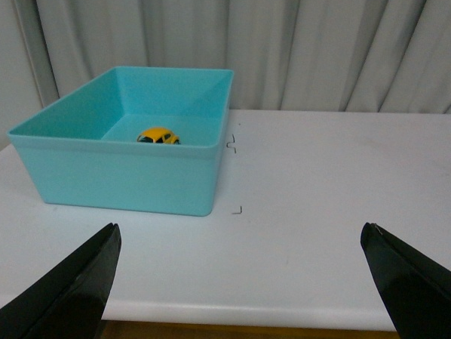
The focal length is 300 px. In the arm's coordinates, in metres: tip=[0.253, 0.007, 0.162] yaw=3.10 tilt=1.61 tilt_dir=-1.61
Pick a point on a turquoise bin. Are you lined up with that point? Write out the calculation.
Turquoise bin: at (120, 176)
Where the gripper would land if it went straight down: below the image
Error right in the image ≈ -0.112 m
Error up in the image ≈ 0.226 m
Image right, in the arm's axes = (cos(yaw), sin(yaw)) = (cos(3.10), sin(3.10)) = (-0.999, 0.042)
Image up, in the arm's axes = (-sin(yaw), cos(yaw)) = (-0.042, -0.999)
Move = error right · image right + error up · image up = -0.112 · (-0.999, 0.042) + 0.226 · (-0.042, -0.999) = (0.102, -0.230) m
Target = tip + move = (0.253, 0.007) + (0.102, -0.230) = (0.355, -0.223) m
Distance to move = √(0.102² + (-0.230)²) = 0.252 m
Lined up (within 0.02 m)? 0.252 ≥ 0.02, so no
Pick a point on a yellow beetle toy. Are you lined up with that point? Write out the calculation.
Yellow beetle toy: at (158, 135)
Where the gripper would land if it went straight down: below the image
Error right in the image ≈ -0.092 m
Error up in the image ≈ 0.380 m
Image right, in the arm's axes = (cos(yaw), sin(yaw)) = (cos(3.10), sin(3.10)) = (-0.999, 0.042)
Image up, in the arm's axes = (-sin(yaw), cos(yaw)) = (-0.042, -0.999)
Move = error right · image right + error up · image up = -0.092 · (-0.999, 0.042) + 0.380 · (-0.042, -0.999) = (0.076, -0.383) m
Target = tip + move = (0.253, 0.007) + (0.076, -0.383) = (0.329, -0.376) m
Distance to move = √(0.076² + (-0.383)²) = 0.390 m
Lined up (within 0.02 m)? 0.390 ≥ 0.02, so no
